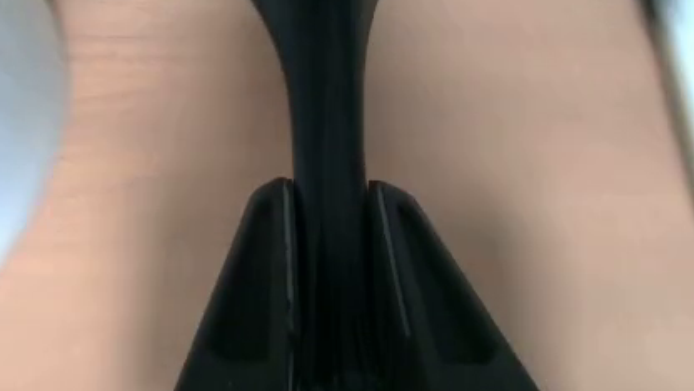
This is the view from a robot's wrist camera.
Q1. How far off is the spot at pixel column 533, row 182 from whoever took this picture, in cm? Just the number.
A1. 15.1

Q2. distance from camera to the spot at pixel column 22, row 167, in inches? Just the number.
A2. 6.5

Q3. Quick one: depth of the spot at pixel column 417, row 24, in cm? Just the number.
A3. 17.4

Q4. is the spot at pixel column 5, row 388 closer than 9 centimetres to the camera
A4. Nope

